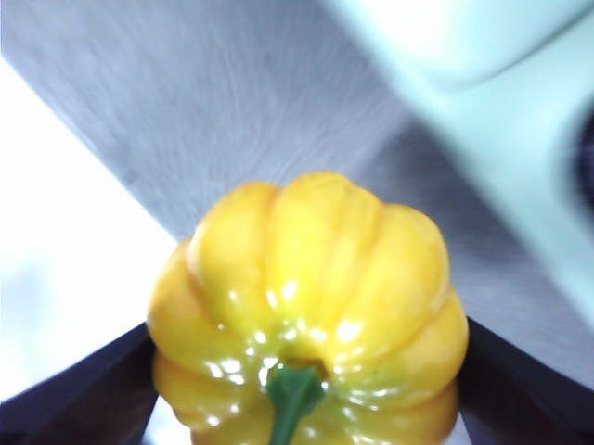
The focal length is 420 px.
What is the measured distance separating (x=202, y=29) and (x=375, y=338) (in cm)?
18.7

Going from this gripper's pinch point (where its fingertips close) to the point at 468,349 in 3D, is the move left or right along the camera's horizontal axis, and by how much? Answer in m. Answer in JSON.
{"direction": "right", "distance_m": 0.036}

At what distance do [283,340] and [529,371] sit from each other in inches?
1.94

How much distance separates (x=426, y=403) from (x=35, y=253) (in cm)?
27.4

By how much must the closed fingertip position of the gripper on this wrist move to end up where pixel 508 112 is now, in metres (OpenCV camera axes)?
(0.068, -0.066, 0.019)

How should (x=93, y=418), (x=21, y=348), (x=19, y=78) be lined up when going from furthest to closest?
(x=21, y=348) → (x=19, y=78) → (x=93, y=418)

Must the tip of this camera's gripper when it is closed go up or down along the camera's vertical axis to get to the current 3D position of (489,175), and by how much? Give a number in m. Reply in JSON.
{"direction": "up", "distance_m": 0.046}

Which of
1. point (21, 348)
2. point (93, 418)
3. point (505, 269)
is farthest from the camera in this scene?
point (21, 348)

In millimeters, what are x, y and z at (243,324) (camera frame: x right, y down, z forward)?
(-13, 21, 87)

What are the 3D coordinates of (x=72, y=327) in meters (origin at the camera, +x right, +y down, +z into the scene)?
(-0.157, 0.073, 0.286)

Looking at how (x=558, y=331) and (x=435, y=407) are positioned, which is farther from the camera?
(x=558, y=331)

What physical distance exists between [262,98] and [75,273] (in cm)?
17.0

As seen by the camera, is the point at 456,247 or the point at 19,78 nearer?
the point at 456,247

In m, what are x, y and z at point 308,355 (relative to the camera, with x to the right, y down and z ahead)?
(0.001, 0.028, 0.086)

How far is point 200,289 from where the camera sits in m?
0.092

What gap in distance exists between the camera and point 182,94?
224mm

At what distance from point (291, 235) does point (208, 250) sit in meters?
0.019

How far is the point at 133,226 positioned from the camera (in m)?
0.254

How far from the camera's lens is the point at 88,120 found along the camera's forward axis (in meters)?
0.240

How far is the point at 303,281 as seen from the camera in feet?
0.281

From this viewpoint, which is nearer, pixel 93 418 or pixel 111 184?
pixel 93 418

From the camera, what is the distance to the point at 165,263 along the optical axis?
103 millimetres

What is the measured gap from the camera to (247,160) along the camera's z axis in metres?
0.227

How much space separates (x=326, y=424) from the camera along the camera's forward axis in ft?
0.295

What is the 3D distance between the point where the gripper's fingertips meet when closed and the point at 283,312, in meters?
0.039

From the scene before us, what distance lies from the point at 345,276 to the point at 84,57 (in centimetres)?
21.7

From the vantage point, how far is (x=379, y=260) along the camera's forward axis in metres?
0.089
